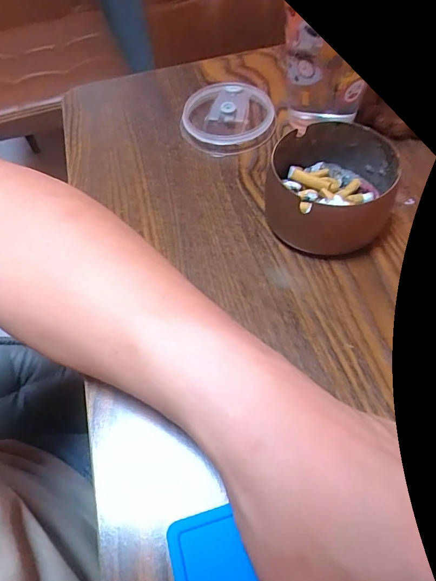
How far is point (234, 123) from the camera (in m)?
0.359
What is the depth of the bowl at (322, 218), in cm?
29.3
